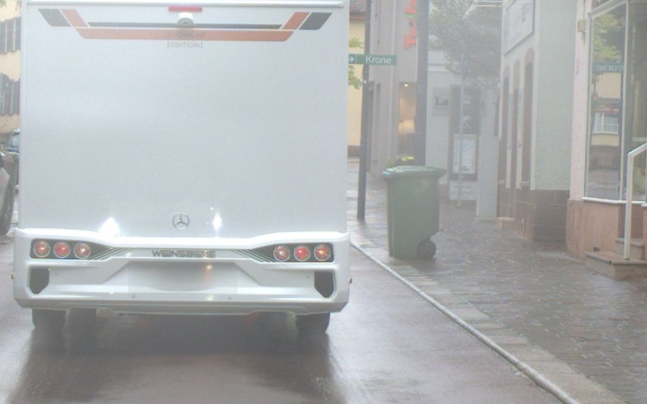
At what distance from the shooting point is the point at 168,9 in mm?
14532

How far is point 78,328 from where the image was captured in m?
14.5

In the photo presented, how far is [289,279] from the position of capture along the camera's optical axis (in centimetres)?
1456

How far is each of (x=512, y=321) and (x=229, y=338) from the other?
3702 millimetres

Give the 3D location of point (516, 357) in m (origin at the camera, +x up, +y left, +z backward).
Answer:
(-1.02, -1.27, -14.88)

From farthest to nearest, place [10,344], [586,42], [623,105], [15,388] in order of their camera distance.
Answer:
[586,42]
[623,105]
[10,344]
[15,388]

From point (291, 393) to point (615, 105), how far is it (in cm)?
1277

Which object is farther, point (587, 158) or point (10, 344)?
point (587, 158)

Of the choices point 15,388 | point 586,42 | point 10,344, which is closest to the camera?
point 15,388

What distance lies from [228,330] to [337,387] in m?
0.80

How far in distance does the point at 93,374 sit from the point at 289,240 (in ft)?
5.04

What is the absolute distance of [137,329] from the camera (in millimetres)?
14422

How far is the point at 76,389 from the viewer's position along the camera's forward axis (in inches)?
571

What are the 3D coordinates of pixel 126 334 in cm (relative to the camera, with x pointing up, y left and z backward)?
(-85, 128, -1451)

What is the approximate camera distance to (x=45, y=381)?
14.4 metres

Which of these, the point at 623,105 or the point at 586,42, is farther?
the point at 586,42

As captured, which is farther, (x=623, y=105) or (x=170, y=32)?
(x=623, y=105)

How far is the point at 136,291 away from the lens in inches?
571

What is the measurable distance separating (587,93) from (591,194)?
392 centimetres

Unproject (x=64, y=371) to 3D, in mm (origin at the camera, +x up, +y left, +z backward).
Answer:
(-1082, 1662, -14347)

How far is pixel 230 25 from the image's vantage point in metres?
14.6

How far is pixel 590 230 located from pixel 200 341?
13.8 meters

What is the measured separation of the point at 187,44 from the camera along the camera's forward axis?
47.7ft
